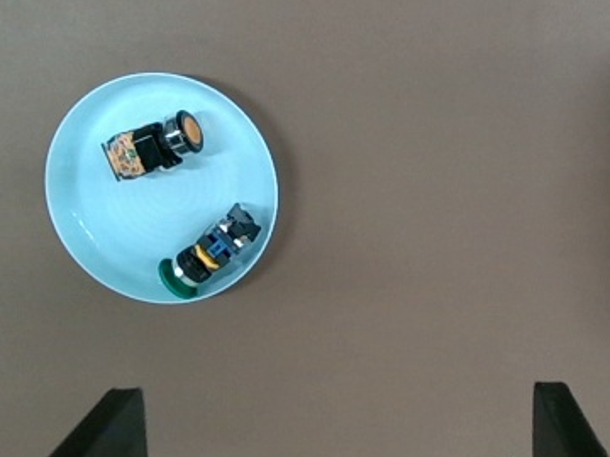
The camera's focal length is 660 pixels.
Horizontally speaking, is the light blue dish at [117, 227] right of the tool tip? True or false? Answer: False.
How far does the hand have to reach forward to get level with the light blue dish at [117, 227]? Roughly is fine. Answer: 37 centimeters.
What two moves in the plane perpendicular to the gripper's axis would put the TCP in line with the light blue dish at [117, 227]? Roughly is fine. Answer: 21 centimeters to the left, 3 centimeters down.
